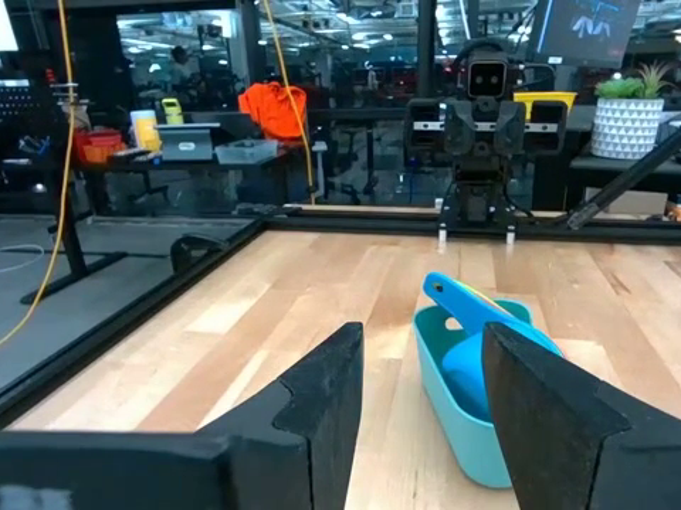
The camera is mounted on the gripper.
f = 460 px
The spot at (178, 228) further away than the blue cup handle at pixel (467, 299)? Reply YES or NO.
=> YES
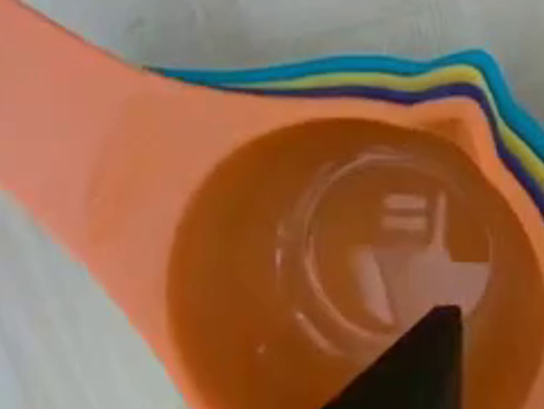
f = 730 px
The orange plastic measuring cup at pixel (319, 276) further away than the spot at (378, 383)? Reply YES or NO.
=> YES
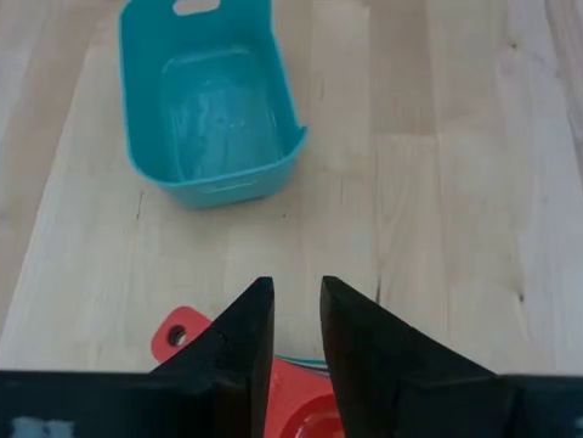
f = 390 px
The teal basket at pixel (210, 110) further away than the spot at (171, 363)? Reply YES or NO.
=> YES
